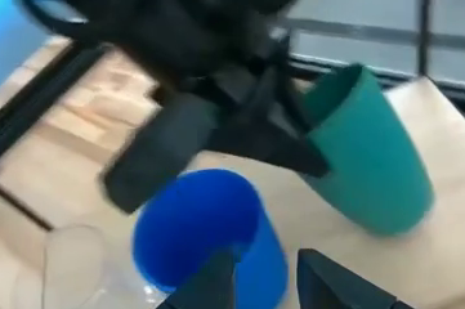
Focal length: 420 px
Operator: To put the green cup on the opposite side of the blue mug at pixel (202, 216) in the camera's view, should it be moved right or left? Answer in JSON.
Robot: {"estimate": "left"}
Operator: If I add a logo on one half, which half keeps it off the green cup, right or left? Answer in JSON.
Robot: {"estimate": "left"}
